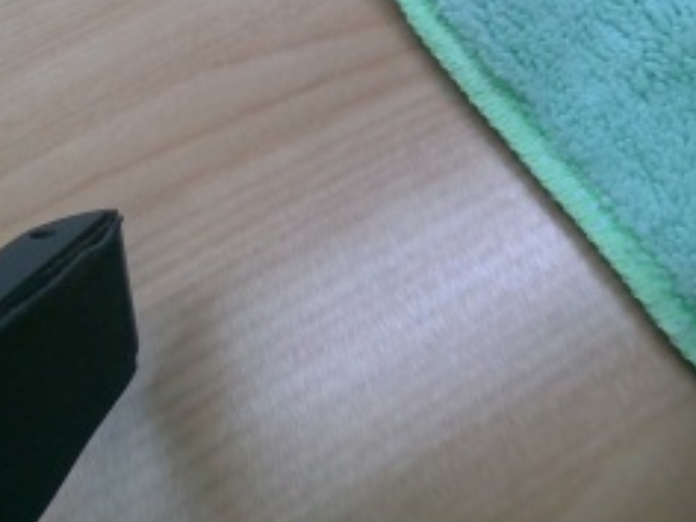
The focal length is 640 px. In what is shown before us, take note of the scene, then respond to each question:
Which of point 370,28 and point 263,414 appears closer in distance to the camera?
point 263,414

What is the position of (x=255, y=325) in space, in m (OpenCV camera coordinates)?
(-0.015, 0.011, 0.105)

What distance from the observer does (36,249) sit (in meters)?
0.077

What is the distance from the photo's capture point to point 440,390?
0.098 metres

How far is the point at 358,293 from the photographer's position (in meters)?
0.105

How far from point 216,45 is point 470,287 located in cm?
6.9

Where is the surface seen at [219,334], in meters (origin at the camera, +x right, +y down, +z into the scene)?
(-0.021, 0.012, 0.106)

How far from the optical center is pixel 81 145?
12.2 cm

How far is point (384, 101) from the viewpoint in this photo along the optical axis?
0.116m

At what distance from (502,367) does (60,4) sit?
0.375 feet

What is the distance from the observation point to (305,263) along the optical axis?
4.25 inches

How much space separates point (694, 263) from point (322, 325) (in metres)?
0.058

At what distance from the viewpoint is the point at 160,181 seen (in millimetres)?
117

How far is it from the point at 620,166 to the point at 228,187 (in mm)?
66

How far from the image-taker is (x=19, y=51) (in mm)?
131

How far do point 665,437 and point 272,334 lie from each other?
6.2cm

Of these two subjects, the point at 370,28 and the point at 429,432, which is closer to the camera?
the point at 429,432

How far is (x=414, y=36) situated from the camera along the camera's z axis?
0.120 meters

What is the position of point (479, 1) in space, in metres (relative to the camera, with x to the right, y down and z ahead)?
(0.023, -0.045, 0.109)

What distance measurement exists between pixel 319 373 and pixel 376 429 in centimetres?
1.2

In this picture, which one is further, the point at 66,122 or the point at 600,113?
the point at 66,122
